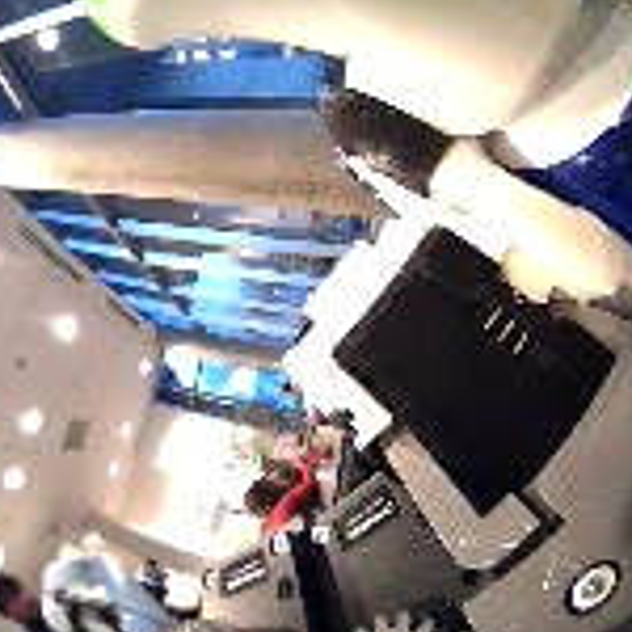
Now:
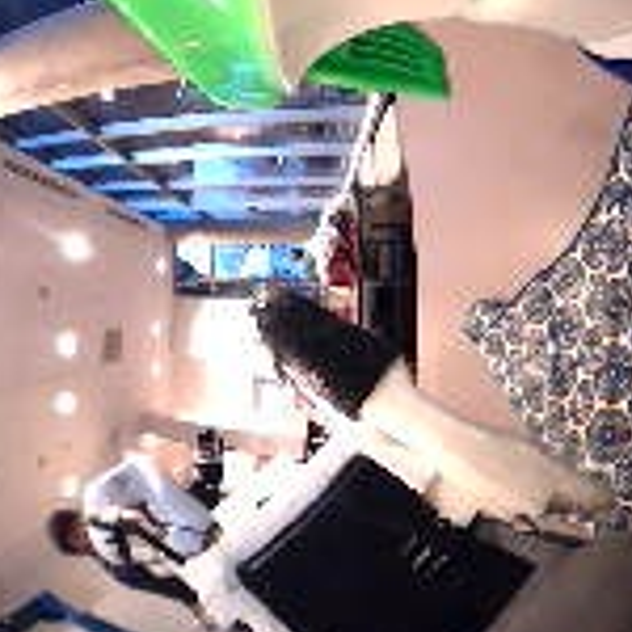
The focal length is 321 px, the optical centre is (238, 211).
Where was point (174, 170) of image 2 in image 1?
[179, 277]
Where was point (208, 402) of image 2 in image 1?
[163, 516]
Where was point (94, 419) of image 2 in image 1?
[38, 502]
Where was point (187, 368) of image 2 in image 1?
[148, 477]
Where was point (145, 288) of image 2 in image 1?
[123, 386]
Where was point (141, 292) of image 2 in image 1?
[118, 389]
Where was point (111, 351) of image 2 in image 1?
[73, 440]
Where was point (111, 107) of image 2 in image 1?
[135, 205]
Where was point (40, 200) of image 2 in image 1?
[42, 271]
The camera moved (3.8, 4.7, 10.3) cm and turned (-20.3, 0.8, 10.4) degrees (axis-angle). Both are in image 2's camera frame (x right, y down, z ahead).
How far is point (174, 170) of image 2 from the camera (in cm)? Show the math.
In image 1: (179, 277)
Lens distortion: small
Without the rotation = (179, 277) rotated by (20.3, -0.8, -10.4) degrees = (178, 173)
Parallax in x = 178 - 174 = 4 px, too small to triangulate
Depth by eye ≈ 481.4 cm
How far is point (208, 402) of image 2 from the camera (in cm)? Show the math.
In image 1: (163, 516)
Lens distortion: too large to triangulate
Depth by eye ≈ 575.7 cm
